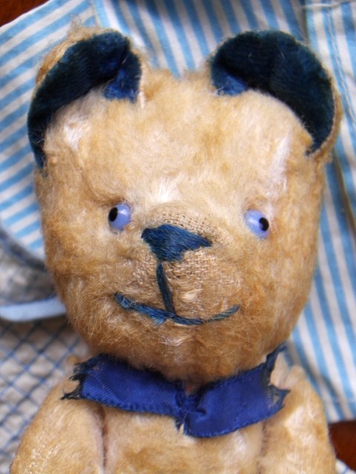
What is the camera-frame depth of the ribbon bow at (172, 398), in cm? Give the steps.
Edges: (64, 398), (280, 388)
Physical span across the view ≈ 8.7 cm
Span in the image = √((280 − 64)² + (398 − 388)²) = 216 px
Focal length ≈ 900 px
Distance = focal length × physical span / span in the image = 900 × 8.7 / 216 = 36.2 cm
